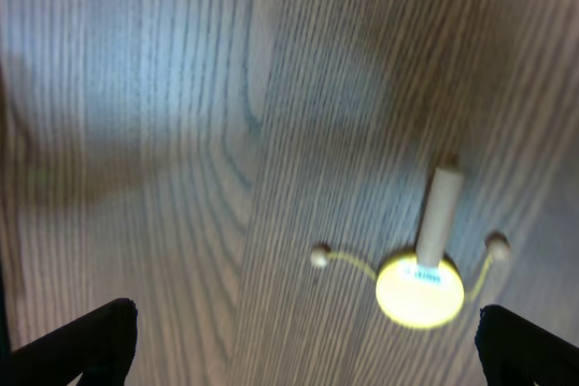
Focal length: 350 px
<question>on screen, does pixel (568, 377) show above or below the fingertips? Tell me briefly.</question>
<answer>Pixel (568, 377) appears below the fingertips in the picture.</answer>
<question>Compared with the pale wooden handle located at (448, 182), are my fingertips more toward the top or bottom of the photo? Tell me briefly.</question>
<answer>The fingertips are closer to the bottom edge than the pale wooden handle located at (448, 182).</answer>
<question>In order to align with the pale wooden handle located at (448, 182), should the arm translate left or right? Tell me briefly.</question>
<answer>right</answer>
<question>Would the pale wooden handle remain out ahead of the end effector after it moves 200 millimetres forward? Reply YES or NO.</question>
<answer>NO</answer>
